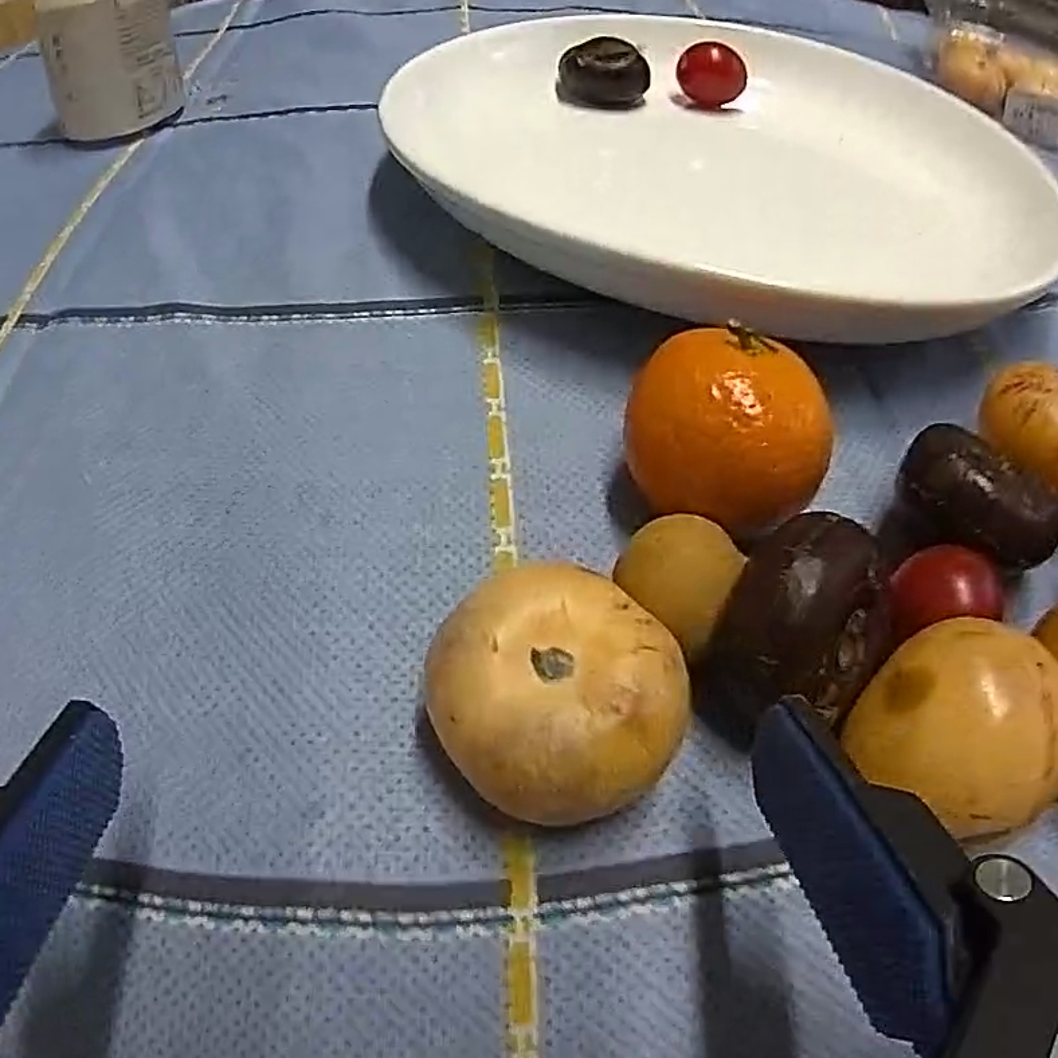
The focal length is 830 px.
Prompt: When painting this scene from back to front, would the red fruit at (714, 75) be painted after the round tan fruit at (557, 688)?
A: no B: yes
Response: A

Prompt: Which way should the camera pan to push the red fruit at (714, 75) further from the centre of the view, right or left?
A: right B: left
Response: B

